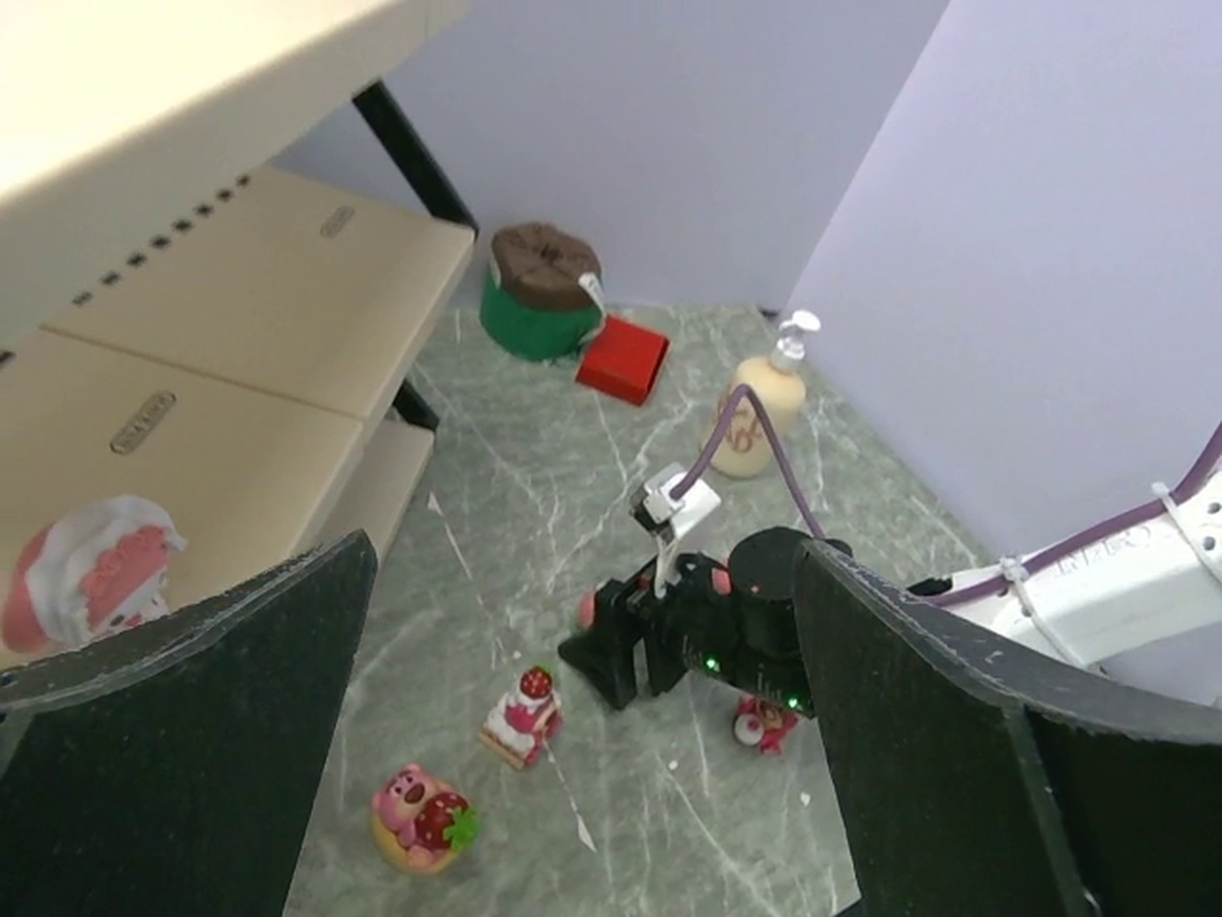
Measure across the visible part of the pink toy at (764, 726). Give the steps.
True size ≈ 4.0 cm
Opposite edges: (736, 712), (784, 736)
Apparent size = √((784 - 736)² + (736 - 712)²) = 54 px
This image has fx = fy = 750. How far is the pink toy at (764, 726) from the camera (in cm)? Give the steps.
Distance = focal length · true size / apparent size = 750 · 4.0 / 54 = 55.6 cm
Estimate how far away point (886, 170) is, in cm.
96.9
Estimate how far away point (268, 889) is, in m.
0.107
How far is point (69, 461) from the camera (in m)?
0.315
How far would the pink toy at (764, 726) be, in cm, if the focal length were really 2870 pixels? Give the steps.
Distance = focal length · true size / apparent size = 2870 · 4.0 / 54 = 212.6 cm
